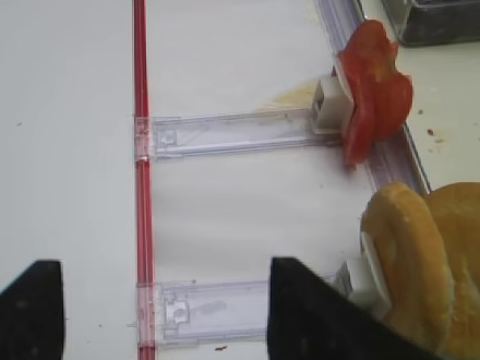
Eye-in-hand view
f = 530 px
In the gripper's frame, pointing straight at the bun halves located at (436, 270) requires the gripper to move down.
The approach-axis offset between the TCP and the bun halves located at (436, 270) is 10.2 cm.
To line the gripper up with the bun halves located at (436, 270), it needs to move 12.1 cm right.
